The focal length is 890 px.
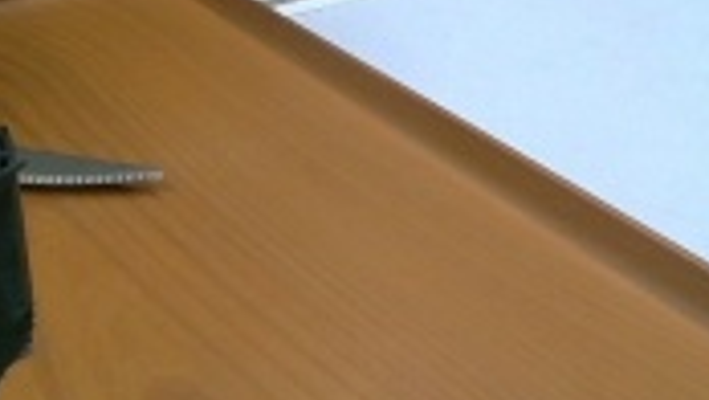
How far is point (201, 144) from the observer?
29.1cm

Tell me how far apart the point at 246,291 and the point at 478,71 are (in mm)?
156

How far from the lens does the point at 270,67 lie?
0.340 metres

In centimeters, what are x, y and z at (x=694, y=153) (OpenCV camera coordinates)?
(11.4, -1.6, 29.4)

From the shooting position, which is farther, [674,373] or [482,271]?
[482,271]

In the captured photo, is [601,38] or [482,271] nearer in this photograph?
[482,271]

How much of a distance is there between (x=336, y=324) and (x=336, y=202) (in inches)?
2.10

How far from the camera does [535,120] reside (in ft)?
1.024

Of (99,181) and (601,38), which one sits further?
(601,38)

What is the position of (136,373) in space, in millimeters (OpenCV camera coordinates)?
(-49, 39, 207)

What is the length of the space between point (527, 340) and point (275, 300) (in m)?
0.063

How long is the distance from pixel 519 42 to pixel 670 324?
17.6cm

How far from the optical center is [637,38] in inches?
14.65

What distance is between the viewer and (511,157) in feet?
0.870

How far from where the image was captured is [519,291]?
231 mm

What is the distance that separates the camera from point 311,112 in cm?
31.1

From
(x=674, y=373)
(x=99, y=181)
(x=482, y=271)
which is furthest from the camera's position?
(x=99, y=181)

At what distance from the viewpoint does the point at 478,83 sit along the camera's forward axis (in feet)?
1.102

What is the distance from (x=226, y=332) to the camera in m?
0.219

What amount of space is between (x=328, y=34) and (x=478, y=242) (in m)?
0.156

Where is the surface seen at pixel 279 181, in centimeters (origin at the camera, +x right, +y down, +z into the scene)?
(-2.3, -0.6, 27.3)

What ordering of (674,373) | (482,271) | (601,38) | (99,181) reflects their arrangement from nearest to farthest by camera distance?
(674,373) < (482,271) < (99,181) < (601,38)
